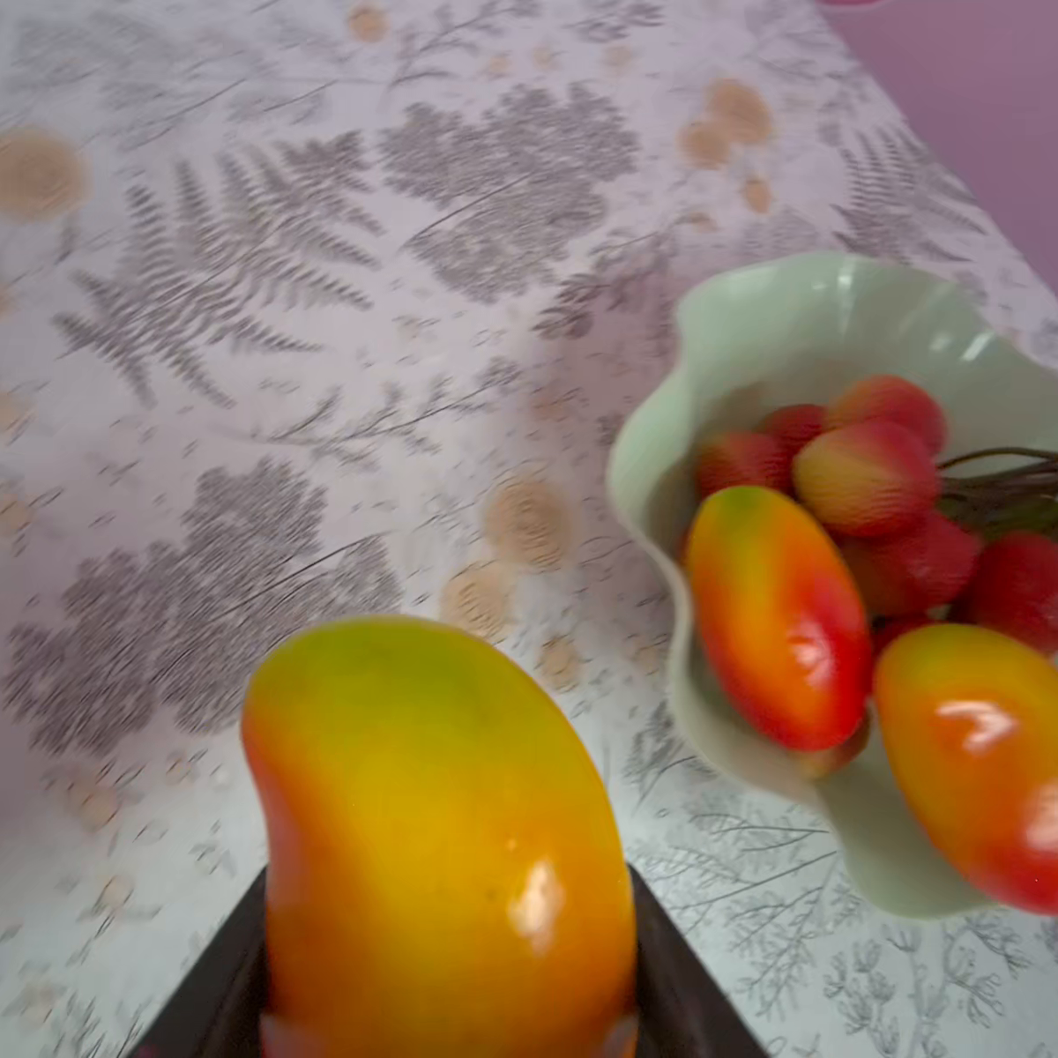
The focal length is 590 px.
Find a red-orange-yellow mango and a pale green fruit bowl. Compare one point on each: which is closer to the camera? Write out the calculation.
Red-orange-yellow mango: pixel (450, 901), depth ≈ 6.6 cm
Pale green fruit bowl: pixel (814, 321), depth ≈ 24.1 cm
Comparison: 6.6 < 24.1
Answer: red-orange-yellow mango
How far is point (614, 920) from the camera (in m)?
0.073
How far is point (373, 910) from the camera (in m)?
0.067
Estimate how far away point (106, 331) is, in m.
0.223
